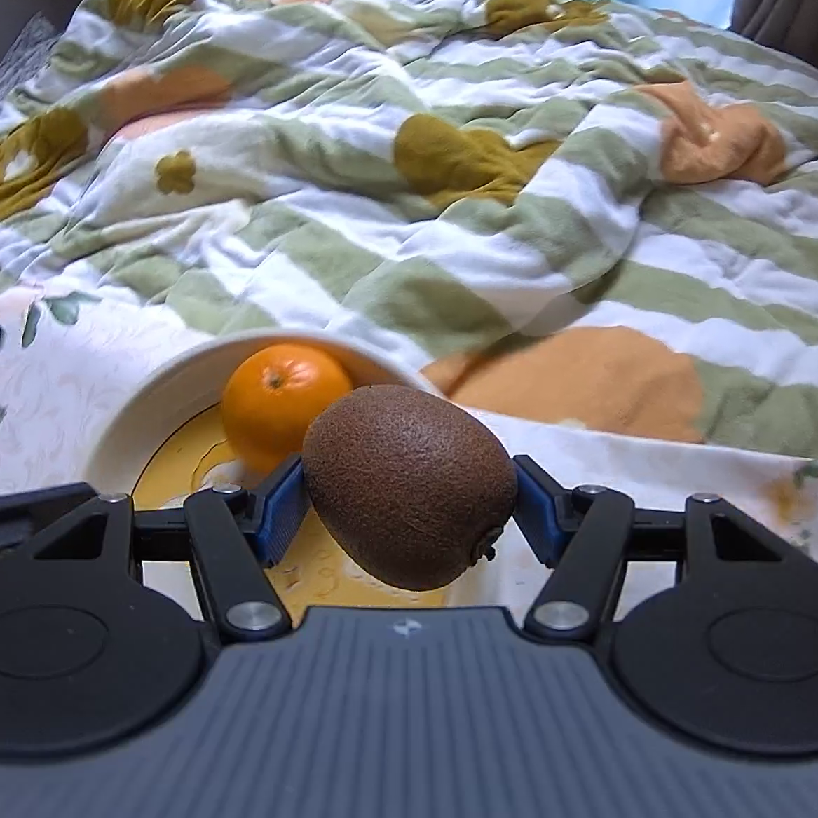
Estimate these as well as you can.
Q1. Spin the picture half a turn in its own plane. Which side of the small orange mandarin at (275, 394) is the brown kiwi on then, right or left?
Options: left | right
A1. left

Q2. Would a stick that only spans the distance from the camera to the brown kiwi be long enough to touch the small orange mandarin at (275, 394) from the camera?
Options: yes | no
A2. no

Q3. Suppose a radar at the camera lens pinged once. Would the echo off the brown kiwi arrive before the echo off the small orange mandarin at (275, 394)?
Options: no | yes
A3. yes

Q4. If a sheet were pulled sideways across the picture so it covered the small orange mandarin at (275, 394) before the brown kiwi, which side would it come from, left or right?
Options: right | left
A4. left

